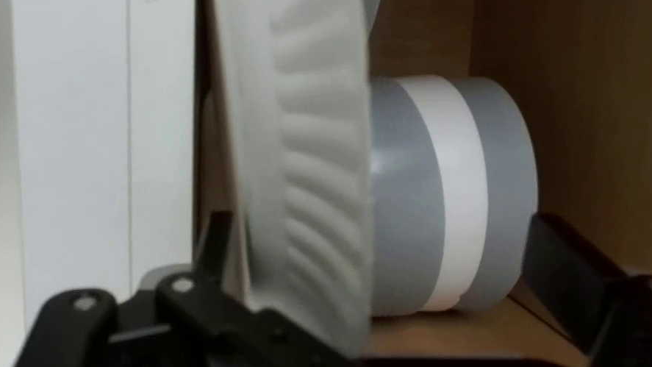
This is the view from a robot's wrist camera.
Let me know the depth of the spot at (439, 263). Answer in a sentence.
The image puts the spot at (439, 263) at a depth of 33.9 cm.
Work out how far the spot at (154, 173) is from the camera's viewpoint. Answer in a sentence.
Along the camera's viewing axis, the spot at (154, 173) is 15.9 cm out.
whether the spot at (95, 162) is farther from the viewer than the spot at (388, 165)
no
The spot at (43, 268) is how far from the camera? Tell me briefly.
The spot at (43, 268) is at a depth of 15.6 cm.
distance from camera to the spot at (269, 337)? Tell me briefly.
The depth of the spot at (269, 337) is 9.0 cm.
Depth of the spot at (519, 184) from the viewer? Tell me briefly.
The spot at (519, 184) sits 33.9 cm from the camera.
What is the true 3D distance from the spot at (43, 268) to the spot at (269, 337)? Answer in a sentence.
A string stretched from the spot at (43, 268) to the spot at (269, 337) would measure 10.0 cm.
